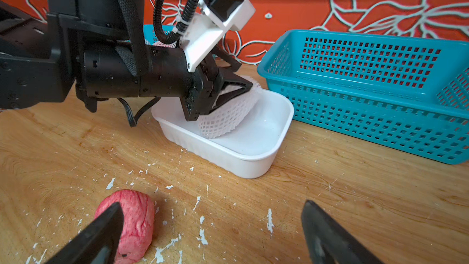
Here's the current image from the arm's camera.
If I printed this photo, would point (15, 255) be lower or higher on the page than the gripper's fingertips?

Lower.

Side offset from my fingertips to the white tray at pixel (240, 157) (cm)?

Right 3.5 cm.

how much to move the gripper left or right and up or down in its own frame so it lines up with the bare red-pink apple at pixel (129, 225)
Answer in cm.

Left 9.3 cm, down 11.0 cm.

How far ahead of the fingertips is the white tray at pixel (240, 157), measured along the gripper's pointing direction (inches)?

5.2 in.

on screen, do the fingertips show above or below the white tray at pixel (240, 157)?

Below.

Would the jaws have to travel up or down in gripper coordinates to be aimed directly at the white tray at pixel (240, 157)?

Down.

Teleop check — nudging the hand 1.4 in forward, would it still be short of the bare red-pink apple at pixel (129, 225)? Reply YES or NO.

YES.

